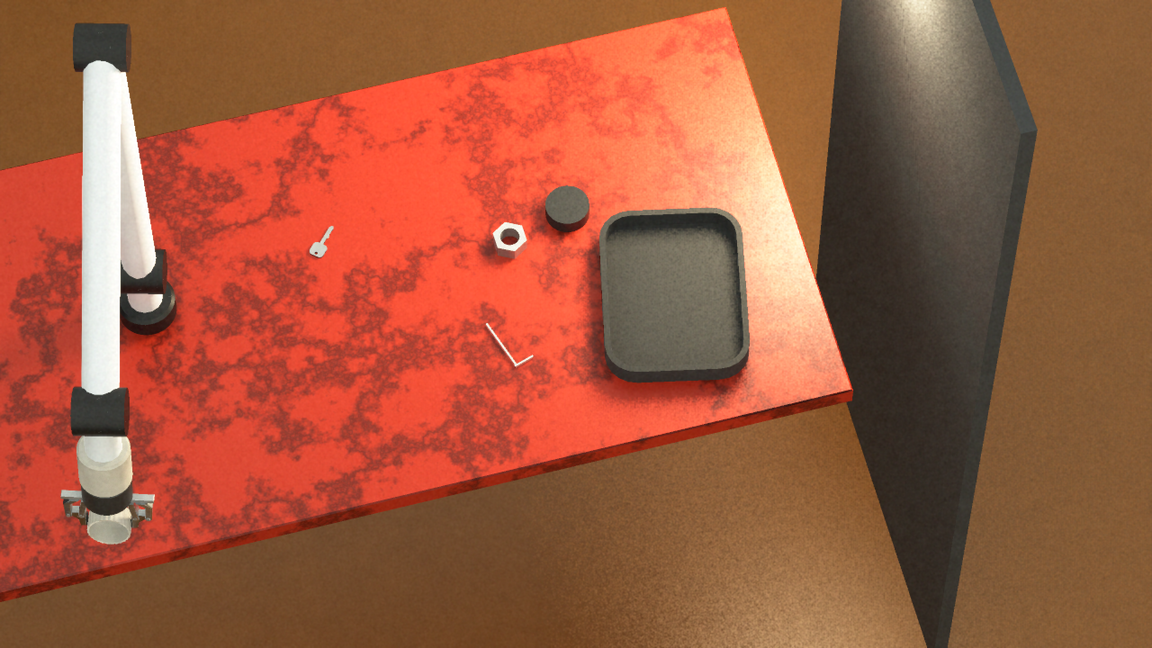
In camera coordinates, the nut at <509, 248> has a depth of 548 cm.
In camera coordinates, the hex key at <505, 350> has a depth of 543 cm.
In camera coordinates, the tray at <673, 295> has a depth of 547 cm.
